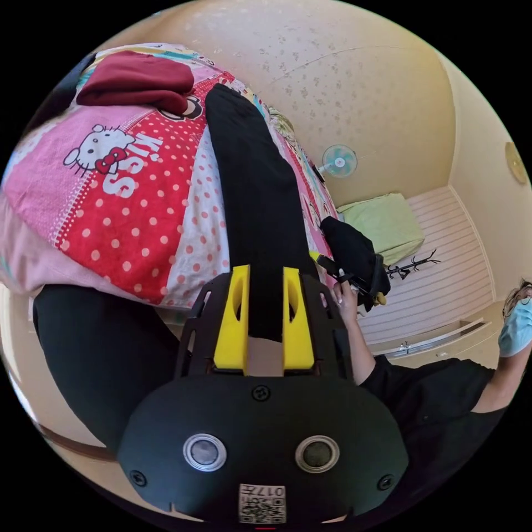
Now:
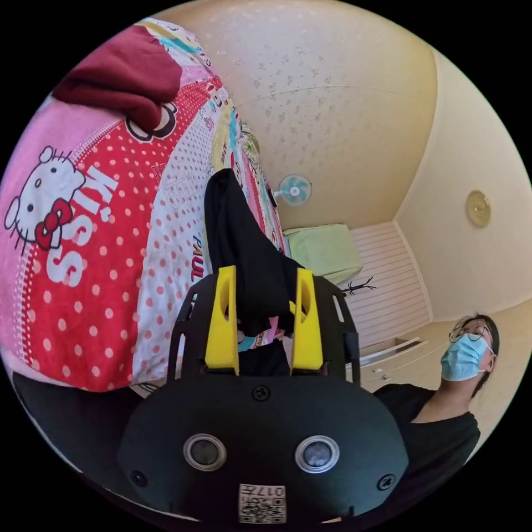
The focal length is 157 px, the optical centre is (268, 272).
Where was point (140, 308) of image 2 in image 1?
[182, 223]
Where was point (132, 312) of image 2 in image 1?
[174, 224]
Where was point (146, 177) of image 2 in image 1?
[186, 140]
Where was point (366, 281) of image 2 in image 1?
[429, 255]
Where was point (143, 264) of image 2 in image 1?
[187, 191]
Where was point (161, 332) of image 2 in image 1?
[202, 251]
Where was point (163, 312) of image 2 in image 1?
[205, 233]
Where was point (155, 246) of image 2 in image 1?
[199, 182]
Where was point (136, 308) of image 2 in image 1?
[178, 222]
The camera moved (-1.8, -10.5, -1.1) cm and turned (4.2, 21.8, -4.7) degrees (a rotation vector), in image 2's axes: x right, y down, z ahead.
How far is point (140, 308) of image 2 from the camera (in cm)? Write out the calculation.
Match in image 1: (182, 223)
Lens distortion: too large to triangulate
Depth by eye ~ 14.2 cm
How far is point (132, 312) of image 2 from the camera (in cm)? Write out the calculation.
Match in image 1: (174, 224)
Lens distortion: too large to triangulate
Depth by eye ~ 13.0 cm
